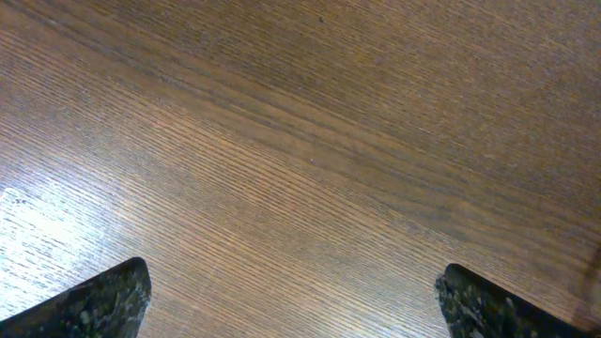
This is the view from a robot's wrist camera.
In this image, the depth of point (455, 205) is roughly 0.17 m.
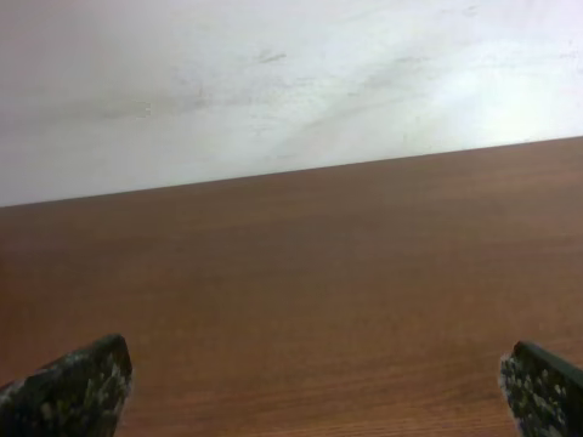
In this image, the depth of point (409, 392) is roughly 0.26 m.
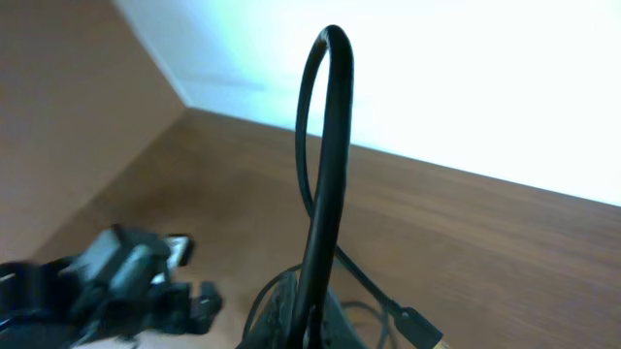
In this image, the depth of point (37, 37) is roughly 0.69 m.
